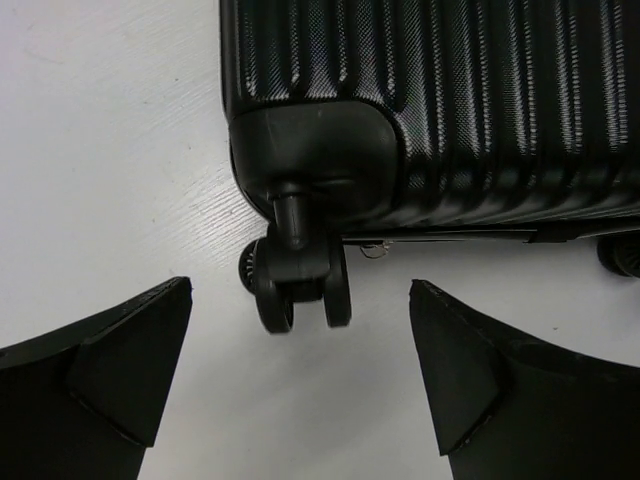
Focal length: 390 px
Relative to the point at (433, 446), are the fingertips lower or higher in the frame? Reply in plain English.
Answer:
In the frame, the fingertips appear higher than the point at (433, 446).
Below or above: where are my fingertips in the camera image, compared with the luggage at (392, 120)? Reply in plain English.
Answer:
The fingertips appear below the luggage at (392, 120) in the camera image.
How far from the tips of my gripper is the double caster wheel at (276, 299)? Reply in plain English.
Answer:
Straight-line range from the fingertips to the double caster wheel at (276, 299): 1.9 inches.
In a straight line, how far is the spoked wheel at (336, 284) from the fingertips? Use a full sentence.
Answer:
The gap from the gripper tips to the spoked wheel at (336, 284) is around 2.2 inches.
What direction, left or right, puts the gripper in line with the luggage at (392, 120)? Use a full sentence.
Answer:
To center on the luggage at (392, 120), the arm must translate right.
